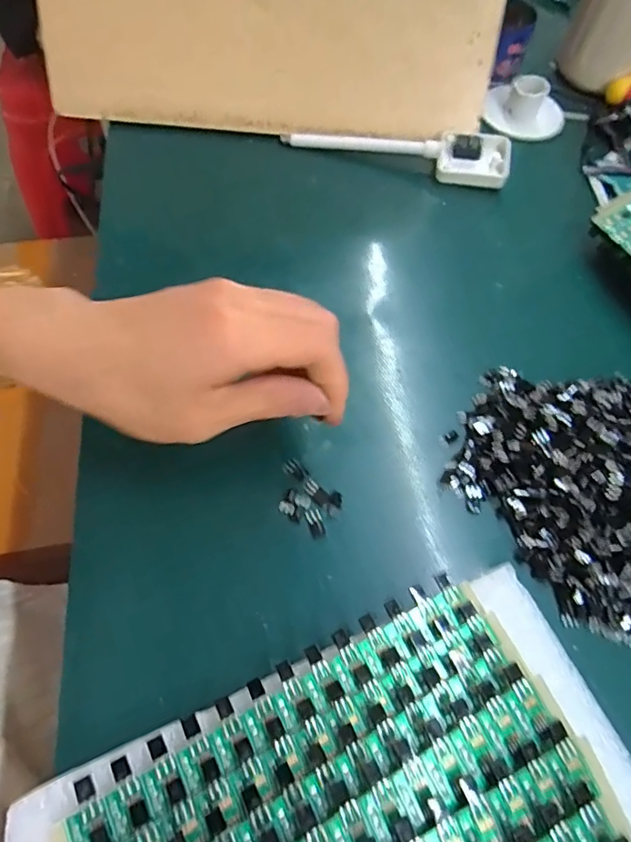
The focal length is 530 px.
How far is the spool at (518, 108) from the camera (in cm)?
41.0
